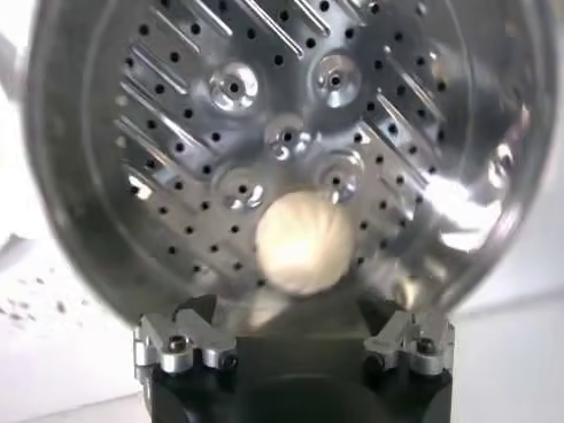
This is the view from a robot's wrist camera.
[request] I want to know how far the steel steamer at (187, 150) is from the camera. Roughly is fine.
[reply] 275 mm
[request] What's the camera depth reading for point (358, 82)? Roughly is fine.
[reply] 274 mm
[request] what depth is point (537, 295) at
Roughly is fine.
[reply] 561 mm
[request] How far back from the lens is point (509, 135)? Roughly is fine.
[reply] 254 mm
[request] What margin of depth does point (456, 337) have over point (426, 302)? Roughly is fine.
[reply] 257 mm
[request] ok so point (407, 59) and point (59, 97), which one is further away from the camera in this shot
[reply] point (407, 59)
